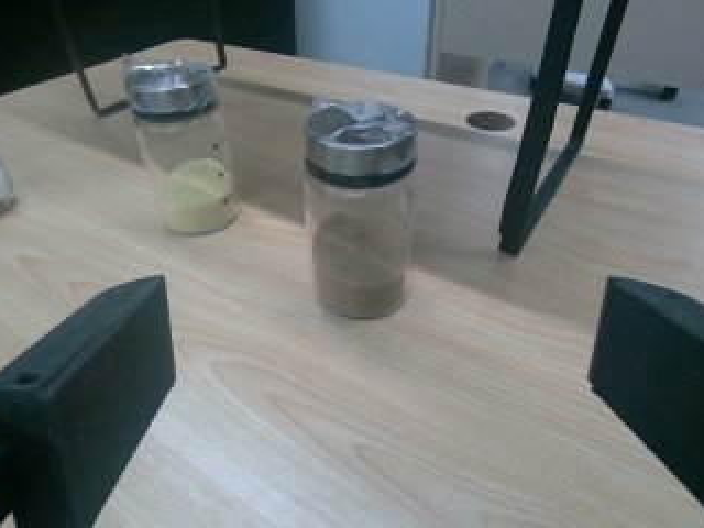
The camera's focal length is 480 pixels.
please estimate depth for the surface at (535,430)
258 mm
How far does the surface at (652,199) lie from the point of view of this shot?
444 mm
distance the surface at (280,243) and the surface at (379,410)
182 mm
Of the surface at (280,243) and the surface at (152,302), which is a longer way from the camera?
the surface at (280,243)
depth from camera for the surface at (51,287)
362 mm
